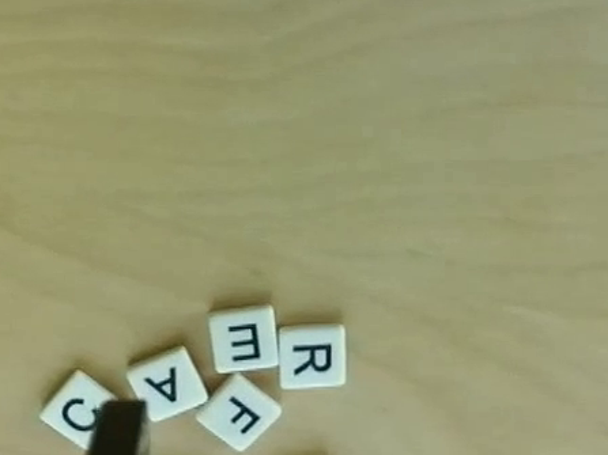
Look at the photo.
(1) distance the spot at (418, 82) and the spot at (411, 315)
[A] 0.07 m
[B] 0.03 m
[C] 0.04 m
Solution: A
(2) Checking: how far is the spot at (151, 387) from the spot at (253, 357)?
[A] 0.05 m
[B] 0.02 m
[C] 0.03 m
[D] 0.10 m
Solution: C
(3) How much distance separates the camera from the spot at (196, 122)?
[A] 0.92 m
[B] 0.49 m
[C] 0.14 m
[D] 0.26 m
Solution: D
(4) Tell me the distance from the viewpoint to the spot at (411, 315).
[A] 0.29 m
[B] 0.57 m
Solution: A
